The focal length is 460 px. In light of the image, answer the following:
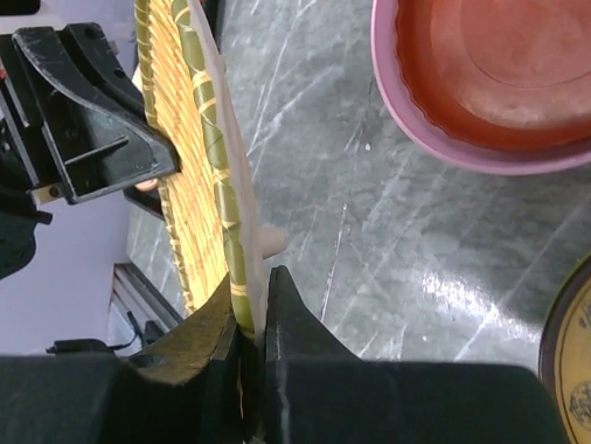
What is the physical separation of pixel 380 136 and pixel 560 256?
0.141 m

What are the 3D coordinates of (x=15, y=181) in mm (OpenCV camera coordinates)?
(-201, -29, 319)

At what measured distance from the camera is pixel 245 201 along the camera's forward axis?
0.099 meters

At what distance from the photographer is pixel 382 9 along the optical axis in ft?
0.947

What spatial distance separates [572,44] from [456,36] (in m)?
0.068

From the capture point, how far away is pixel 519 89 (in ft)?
0.789

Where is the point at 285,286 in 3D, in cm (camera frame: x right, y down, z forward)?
(-0.3, 1.7, 11.9)

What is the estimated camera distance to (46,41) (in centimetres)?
24.5

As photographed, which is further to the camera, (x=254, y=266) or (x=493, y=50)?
(x=493, y=50)

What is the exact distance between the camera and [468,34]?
26.4 centimetres

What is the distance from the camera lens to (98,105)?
0.231 metres

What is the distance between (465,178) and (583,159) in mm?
79

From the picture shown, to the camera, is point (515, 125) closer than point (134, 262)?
Yes

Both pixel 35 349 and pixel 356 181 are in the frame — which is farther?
pixel 35 349

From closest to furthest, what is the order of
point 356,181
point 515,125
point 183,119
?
1. point 183,119
2. point 515,125
3. point 356,181

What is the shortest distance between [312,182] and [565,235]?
0.649 ft

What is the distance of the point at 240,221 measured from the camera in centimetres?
9.6

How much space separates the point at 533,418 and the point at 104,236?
32.56 inches

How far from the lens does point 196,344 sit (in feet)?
0.272

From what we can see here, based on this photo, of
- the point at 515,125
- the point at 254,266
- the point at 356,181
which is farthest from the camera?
the point at 356,181

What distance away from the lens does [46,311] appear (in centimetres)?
76.0

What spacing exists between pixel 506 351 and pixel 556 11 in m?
0.174

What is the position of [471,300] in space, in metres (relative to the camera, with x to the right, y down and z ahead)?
(0.100, 0.045, 0.265)
